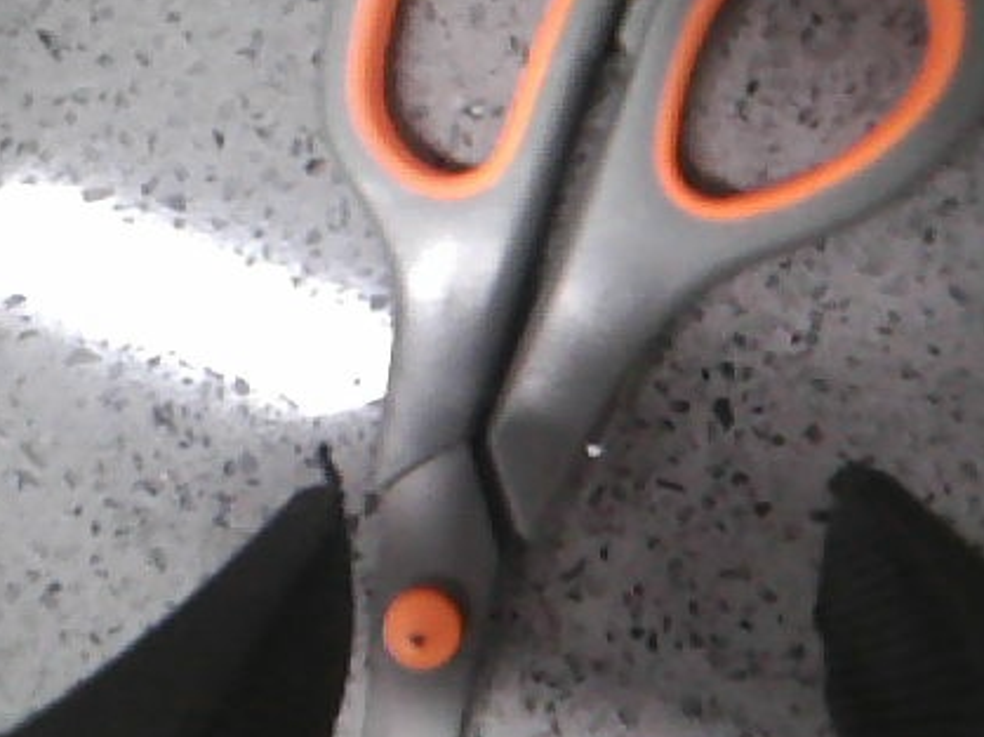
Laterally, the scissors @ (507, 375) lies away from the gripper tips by 1.2 centimetres to the left.
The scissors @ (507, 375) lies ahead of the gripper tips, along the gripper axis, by 3.3 centimetres.
